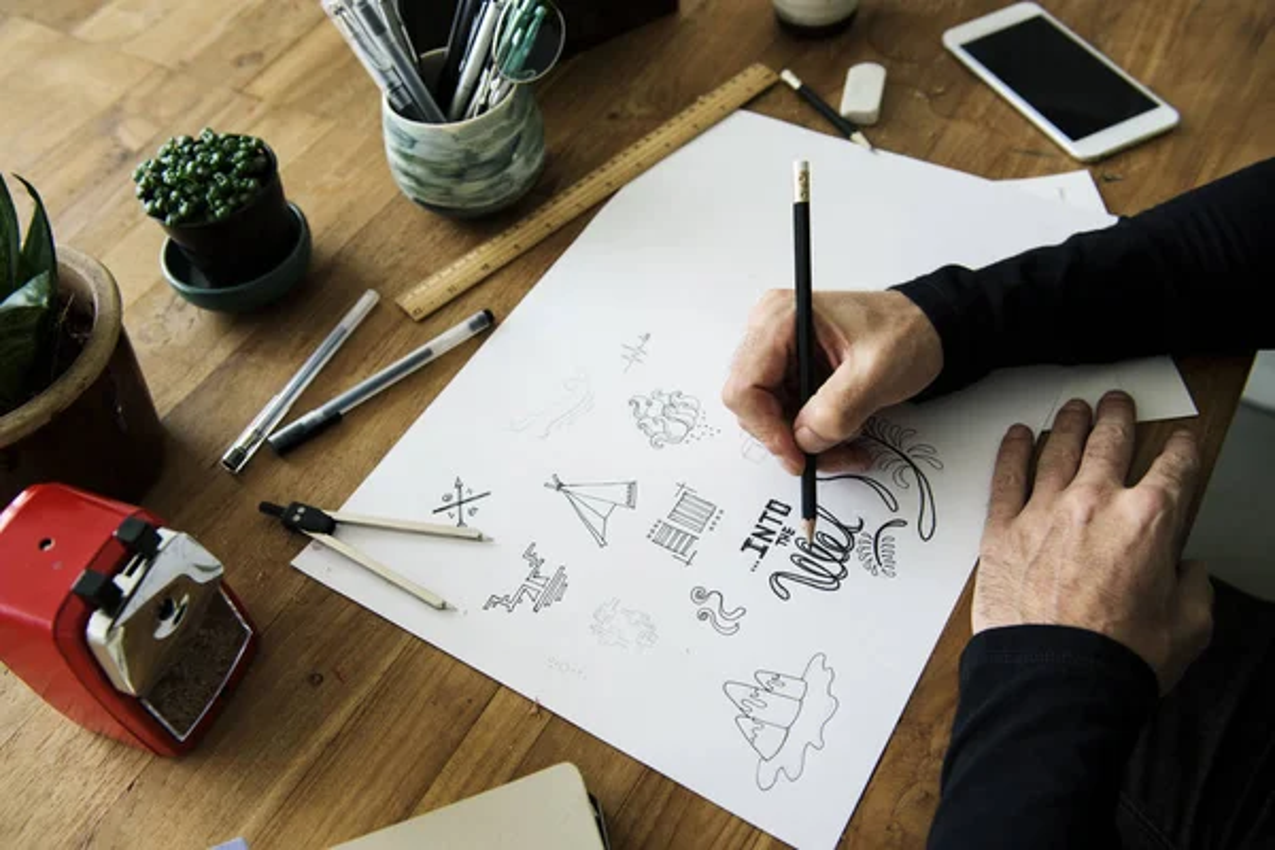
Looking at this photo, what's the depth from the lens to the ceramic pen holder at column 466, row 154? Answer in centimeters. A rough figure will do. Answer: 90 centimeters
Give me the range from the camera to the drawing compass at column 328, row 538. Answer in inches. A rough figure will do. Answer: 32 inches
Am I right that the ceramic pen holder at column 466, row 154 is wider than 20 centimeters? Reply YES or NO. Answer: NO
